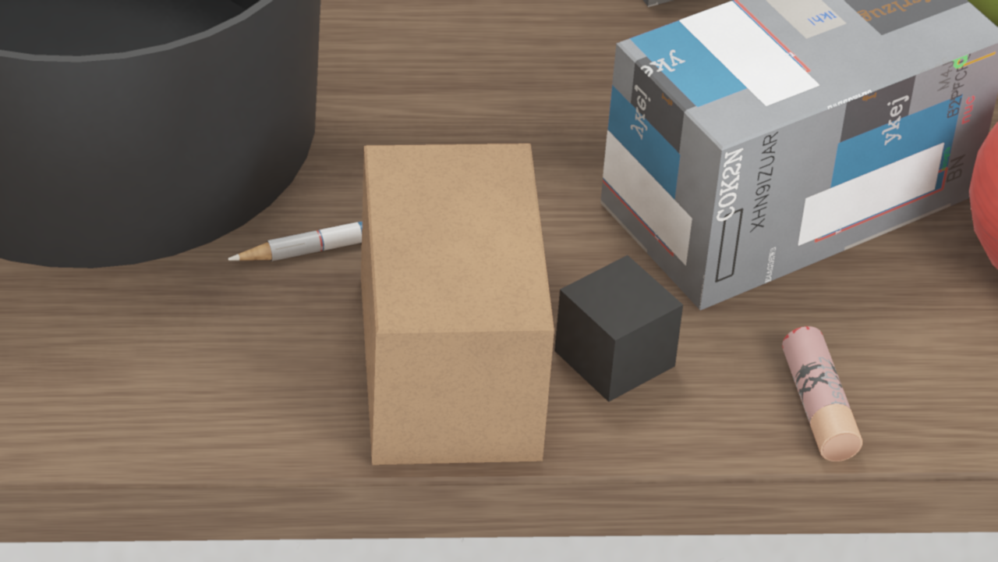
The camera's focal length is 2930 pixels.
- the cube located at x=617, y=328 camera depth (centimetres): 97
- camera depth of pixel x=522, y=382 (centimetres): 94
- the battery located at x=822, y=394 depth (from camera) (centimetres): 97
